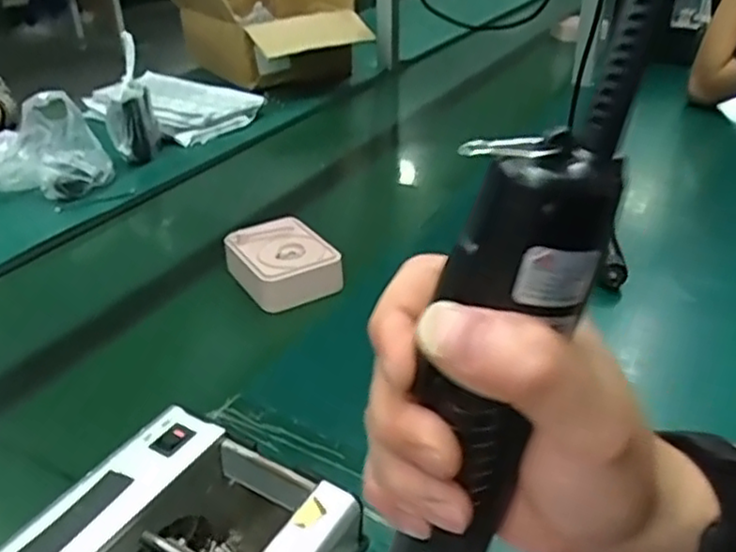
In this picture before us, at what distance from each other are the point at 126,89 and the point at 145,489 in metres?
0.86

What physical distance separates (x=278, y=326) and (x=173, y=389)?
6.24 inches

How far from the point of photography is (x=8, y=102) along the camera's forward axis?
1284mm

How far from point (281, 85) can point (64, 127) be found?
49.0 cm

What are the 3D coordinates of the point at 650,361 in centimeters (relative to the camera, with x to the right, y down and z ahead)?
(26.4, 8.0, 65.1)

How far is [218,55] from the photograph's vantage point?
156.4 centimetres

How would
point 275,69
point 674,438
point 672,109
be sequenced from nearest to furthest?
point 674,438
point 275,69
point 672,109

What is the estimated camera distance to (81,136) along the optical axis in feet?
3.44

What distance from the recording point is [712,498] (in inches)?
9.23

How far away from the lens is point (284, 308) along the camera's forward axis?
76.0 cm

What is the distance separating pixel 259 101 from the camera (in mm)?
1271

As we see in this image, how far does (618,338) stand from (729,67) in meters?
0.76

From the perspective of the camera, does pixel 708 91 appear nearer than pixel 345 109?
Yes

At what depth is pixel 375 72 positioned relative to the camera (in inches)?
62.42

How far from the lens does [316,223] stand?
1132mm

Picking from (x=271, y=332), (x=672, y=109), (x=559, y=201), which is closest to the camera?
(x=559, y=201)

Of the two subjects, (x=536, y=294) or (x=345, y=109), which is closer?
(x=536, y=294)

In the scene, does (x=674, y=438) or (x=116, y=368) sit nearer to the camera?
(x=674, y=438)

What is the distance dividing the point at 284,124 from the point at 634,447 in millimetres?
1202

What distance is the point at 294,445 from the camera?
1.831 ft

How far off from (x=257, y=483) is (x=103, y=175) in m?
0.76

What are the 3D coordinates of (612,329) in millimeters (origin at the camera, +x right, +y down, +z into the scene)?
(240, 52, 682)

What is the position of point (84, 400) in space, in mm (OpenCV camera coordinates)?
(-335, 147, 820)
